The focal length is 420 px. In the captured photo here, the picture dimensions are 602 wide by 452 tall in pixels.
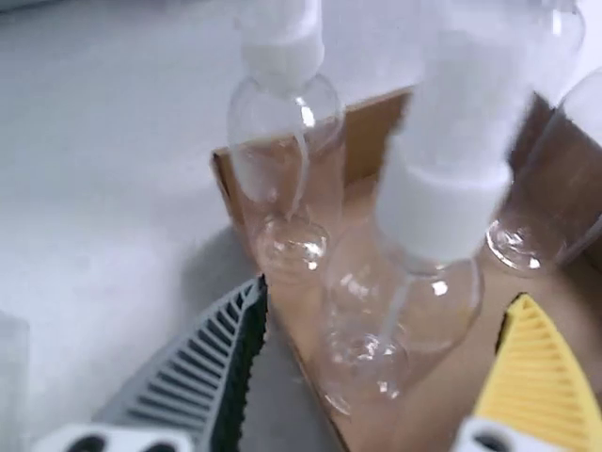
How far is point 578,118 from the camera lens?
5.99 inches

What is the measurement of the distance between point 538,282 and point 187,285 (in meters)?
0.169

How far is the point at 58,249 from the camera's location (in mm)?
218

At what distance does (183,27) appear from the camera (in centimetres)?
30.0

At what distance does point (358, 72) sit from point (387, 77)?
19mm

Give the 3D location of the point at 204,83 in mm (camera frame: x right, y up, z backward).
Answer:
(-63, 93, -276)

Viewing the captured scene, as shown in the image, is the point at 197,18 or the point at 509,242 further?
the point at 197,18

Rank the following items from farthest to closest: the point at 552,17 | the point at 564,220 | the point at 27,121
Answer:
the point at 27,121 → the point at 564,220 → the point at 552,17

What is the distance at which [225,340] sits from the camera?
9.5 cm

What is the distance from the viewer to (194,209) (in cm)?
22.9

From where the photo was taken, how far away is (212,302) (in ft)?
0.666

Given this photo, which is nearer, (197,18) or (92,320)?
(92,320)

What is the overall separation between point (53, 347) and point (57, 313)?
1.7 cm

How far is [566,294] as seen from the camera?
0.200 meters

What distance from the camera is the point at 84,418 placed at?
17.2cm

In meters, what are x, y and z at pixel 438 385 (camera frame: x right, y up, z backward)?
(0.057, -0.066, -0.177)

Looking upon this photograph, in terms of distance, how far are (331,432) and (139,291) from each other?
110 millimetres

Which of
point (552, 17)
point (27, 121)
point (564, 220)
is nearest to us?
point (552, 17)

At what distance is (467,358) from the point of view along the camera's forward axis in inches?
7.21

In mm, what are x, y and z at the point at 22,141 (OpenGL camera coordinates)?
(-164, 50, -250)

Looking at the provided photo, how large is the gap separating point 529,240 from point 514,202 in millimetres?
20

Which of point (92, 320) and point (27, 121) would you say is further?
point (27, 121)

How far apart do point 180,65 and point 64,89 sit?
0.242 ft
